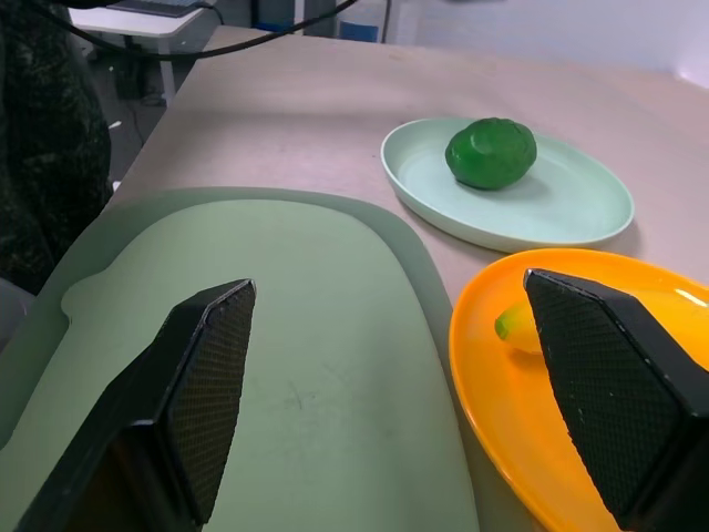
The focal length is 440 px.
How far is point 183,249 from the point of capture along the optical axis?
249 millimetres

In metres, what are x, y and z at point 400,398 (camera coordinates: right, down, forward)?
(0.022, 0.058, 0.191)

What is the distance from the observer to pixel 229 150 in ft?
1.17

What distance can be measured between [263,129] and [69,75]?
265mm

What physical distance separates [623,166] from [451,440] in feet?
1.21

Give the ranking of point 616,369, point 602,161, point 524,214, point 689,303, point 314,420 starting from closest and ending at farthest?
point 616,369 → point 314,420 → point 689,303 → point 524,214 → point 602,161

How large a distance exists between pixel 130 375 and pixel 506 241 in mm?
243

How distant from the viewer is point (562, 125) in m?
0.48

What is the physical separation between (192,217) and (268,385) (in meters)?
0.13

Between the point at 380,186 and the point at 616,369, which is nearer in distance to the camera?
the point at 616,369

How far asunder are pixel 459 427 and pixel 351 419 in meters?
0.04

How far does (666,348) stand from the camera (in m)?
0.06

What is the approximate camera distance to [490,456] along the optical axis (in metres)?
0.16

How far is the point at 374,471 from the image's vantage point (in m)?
0.17

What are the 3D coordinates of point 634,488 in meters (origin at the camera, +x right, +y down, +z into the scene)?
(0.043, 0.034, 0.065)

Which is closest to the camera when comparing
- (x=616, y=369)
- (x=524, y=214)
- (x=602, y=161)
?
(x=616, y=369)

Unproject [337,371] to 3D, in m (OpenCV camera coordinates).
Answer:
(-0.006, 0.048, 0.198)

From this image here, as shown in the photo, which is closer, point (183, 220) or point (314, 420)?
point (314, 420)

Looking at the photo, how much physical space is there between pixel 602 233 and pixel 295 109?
0.973 feet

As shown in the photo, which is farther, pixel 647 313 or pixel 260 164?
pixel 260 164

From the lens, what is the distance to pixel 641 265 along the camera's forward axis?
0.26 meters

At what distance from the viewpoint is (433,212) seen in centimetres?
28.3

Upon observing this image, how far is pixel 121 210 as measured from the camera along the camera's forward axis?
27.6 cm
